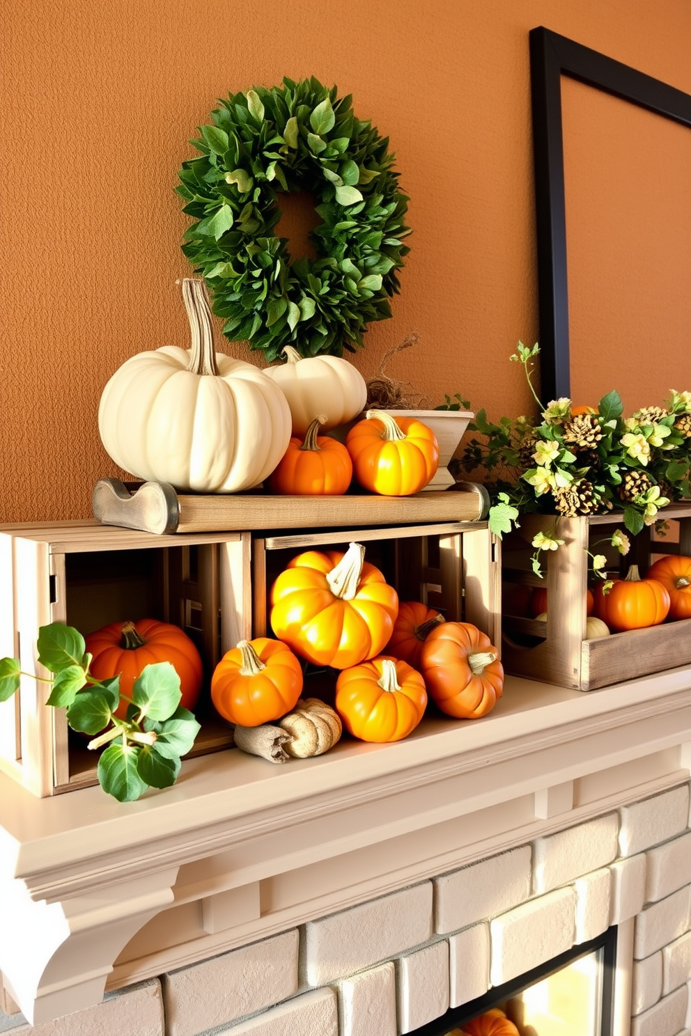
width (the bright yellow-orange pumpkin at column 334, row 607) ... 0.17 meters
the green boxwood wreath_width ... 0.35 meters
the painted brick at column 367, row 934 estimated length ... 0.20 meters
